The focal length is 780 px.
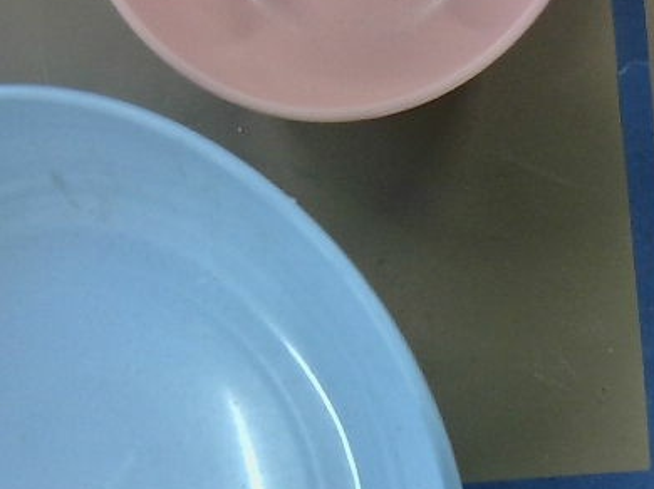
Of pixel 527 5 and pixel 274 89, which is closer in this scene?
pixel 527 5

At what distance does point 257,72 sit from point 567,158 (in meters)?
0.10

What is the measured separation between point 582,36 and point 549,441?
0.433 ft

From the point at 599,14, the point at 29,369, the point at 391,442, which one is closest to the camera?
the point at 391,442

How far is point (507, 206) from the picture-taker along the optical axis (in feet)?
0.82

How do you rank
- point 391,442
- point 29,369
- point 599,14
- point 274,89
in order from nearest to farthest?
point 391,442 → point 29,369 → point 274,89 → point 599,14

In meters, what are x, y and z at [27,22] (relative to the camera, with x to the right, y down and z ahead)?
(-0.101, -0.075, 0.280)

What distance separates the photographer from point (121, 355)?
0.18 meters

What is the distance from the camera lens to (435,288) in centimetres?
25.5

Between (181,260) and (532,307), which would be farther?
(532,307)

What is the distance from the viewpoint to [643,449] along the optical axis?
24.4cm

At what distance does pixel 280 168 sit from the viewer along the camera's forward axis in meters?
0.27

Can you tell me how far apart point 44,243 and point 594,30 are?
17.1cm

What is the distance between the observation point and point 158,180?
16.8cm

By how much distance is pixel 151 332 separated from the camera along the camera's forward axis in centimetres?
18.1

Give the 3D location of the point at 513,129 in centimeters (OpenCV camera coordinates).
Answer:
(6.0, -3.7, 24.7)

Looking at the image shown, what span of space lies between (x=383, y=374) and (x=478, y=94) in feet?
0.40

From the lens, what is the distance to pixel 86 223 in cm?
17.9

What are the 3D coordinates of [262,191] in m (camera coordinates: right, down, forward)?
(-0.013, -0.011, 0.161)

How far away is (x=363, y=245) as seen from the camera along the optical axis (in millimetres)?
260

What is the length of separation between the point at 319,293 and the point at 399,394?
27mm

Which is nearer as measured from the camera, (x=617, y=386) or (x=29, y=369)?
(x=29, y=369)
